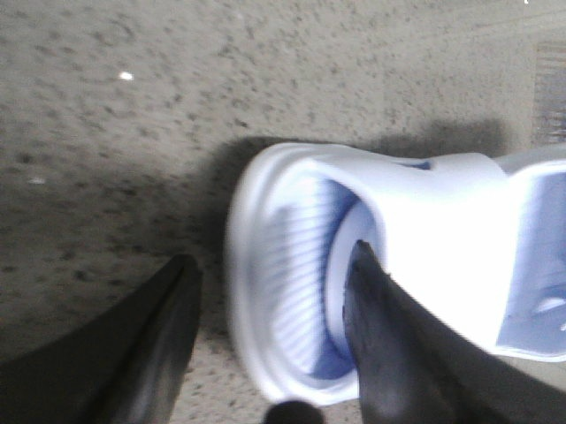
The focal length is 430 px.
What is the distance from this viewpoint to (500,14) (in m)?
0.31

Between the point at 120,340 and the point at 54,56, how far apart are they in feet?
0.25

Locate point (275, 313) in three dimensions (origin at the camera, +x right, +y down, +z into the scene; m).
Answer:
(-0.003, 0.038, 0.136)

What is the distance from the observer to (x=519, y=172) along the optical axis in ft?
0.67

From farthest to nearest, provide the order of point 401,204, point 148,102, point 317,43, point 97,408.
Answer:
1. point 317,43
2. point 401,204
3. point 148,102
4. point 97,408

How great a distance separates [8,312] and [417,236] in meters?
0.12

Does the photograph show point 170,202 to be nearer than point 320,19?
Yes

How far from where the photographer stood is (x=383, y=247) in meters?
0.15

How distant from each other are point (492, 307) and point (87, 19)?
18.1 cm

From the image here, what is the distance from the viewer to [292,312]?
14.2 centimetres

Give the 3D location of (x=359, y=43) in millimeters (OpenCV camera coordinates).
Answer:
(35, -68, 199)

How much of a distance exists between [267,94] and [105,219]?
73 mm

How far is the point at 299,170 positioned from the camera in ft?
0.46

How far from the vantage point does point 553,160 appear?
207 millimetres

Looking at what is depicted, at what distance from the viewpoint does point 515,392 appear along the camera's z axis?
64 millimetres

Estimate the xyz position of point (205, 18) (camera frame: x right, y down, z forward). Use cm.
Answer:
(-2.5, -5.6, 14.1)

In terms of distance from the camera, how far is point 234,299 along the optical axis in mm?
132

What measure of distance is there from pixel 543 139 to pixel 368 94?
280 millimetres

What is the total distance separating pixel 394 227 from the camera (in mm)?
146

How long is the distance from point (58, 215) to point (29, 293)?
20 mm

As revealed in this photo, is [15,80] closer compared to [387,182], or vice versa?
[15,80]

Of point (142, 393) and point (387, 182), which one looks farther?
point (387, 182)

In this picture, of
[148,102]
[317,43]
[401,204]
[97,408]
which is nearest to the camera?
[97,408]
